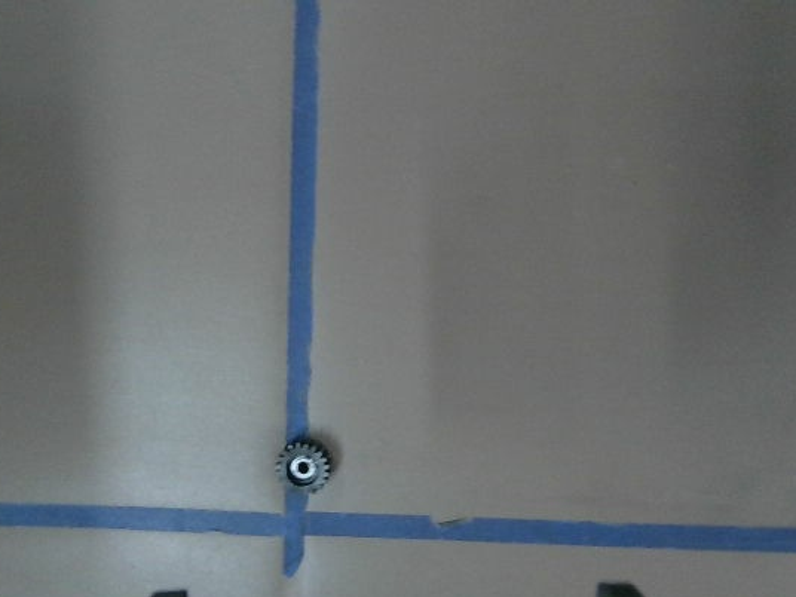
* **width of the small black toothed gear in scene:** 22 mm.
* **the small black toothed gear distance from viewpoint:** 277 mm.
